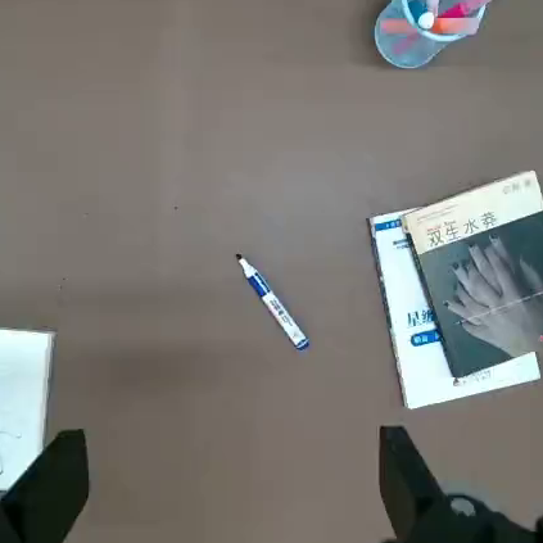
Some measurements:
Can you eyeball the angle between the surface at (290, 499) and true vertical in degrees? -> About 90°
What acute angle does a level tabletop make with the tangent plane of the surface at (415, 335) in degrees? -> About 3°
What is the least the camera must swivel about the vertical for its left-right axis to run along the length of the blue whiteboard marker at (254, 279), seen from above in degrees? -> About 54°
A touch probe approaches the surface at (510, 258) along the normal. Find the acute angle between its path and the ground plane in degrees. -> About 87°
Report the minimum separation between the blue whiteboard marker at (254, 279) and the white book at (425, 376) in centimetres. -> About 9.9 cm
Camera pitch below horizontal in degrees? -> About 84°
